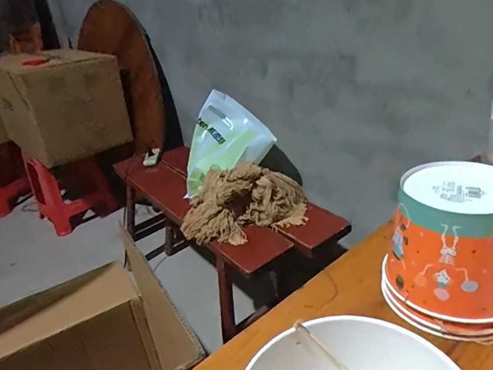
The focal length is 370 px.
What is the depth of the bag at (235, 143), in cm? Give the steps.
Edge pixels: (249, 111), (184, 198)
Physical size ≈ 36.8 cm
Size in the image = √((249 − 184)² + (198 − 111)²) = 109 px
Depth = focal length × physical size ÷ size in the image = 370 × 36.8 ÷ 109 = 124.9 cm
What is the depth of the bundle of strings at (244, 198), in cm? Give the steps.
Edge pixels: (180, 227), (308, 200)
Physical size ≈ 36.8 cm
Size in the image = √((308 − 180)² + (227 − 200)²) = 131 px
Depth = focal length × physical size ÷ size in the image = 370 × 36.8 ÷ 131 = 103.9 cm
